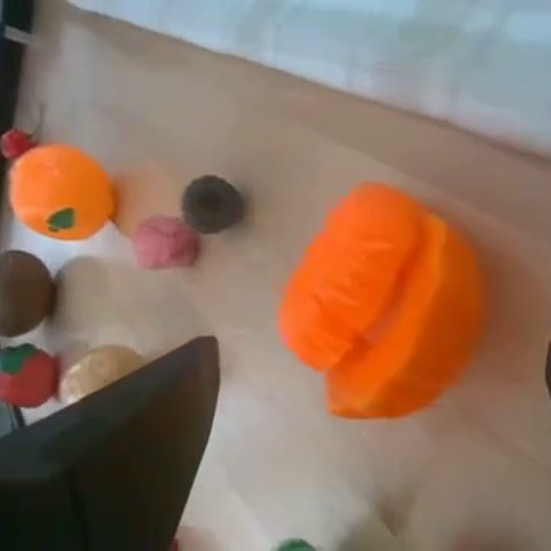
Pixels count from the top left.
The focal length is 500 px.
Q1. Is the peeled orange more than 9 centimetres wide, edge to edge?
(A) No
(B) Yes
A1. (A)

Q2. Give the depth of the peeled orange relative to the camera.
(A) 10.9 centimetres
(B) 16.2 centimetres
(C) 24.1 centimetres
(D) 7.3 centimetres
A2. (A)

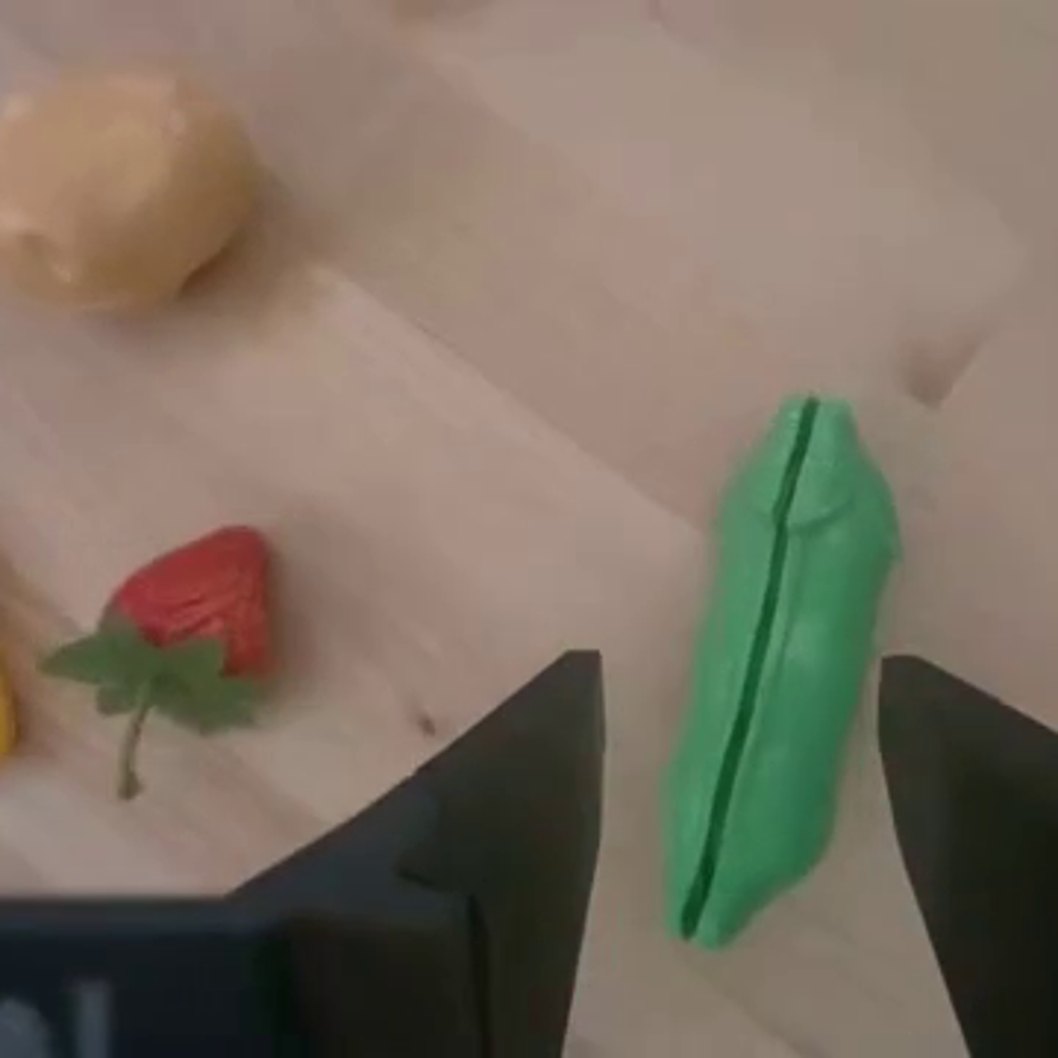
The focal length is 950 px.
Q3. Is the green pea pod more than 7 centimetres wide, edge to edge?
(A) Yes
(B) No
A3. (B)

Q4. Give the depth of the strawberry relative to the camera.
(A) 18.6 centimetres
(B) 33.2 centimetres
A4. (A)

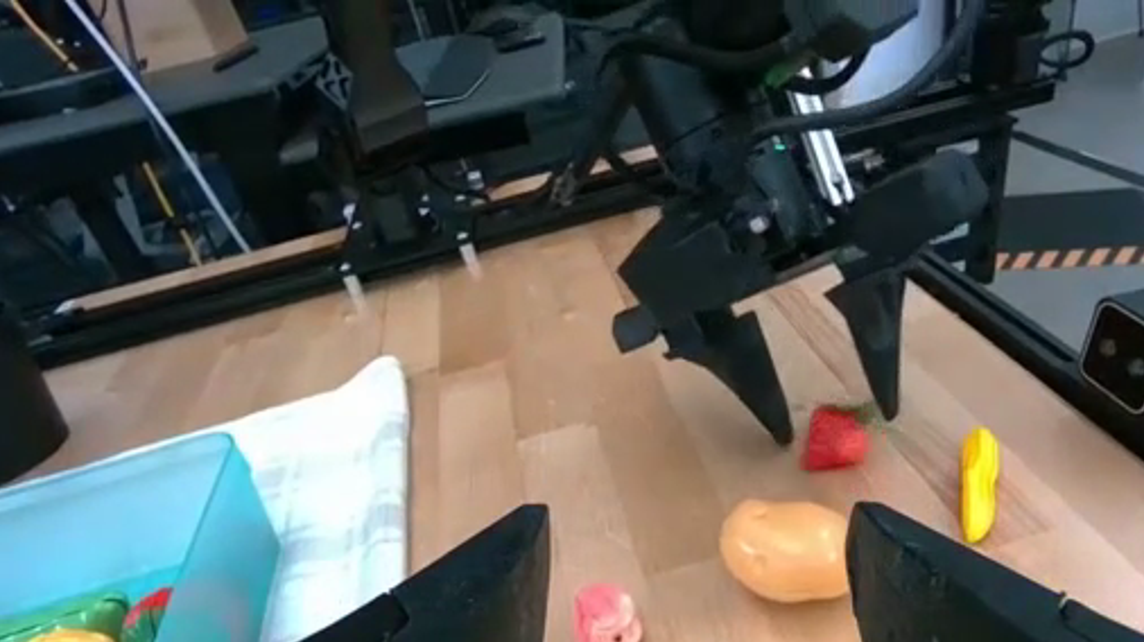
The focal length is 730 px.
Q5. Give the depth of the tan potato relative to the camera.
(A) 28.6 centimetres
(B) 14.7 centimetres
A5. (A)

